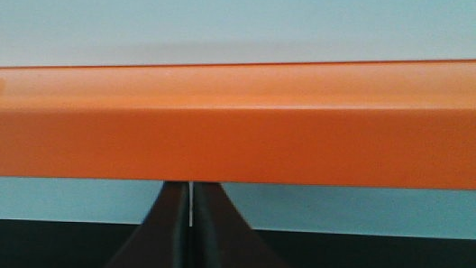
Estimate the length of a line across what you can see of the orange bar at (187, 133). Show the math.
Real span ~ 3.1 cm
Endpoints: (187, 67), (187, 180)
Span in the image = 180 - 67 = 113 px
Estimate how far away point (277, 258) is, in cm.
7.8
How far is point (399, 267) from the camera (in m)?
0.171
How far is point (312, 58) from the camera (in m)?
0.119
